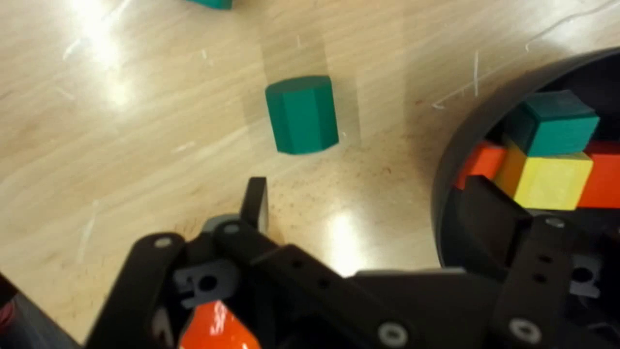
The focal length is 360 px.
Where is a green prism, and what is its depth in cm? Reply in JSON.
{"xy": [300, 96], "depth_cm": 18.1}
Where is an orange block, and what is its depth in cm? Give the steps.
Pixel: (601, 190)
Edges: (598, 207), (600, 141)
Span in pixels = √((600 - 598)² + (207 - 141)²) = 66 px
Actual span ≈ 4.1 cm
Depth = focal length × actual span / span in pixels = 360 × 4.1 / 66 = 22.4 cm
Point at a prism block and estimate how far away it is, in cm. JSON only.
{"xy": [541, 181], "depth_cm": 20.2}
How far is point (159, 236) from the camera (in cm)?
10.5
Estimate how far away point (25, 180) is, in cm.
25.1
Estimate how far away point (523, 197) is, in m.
0.207
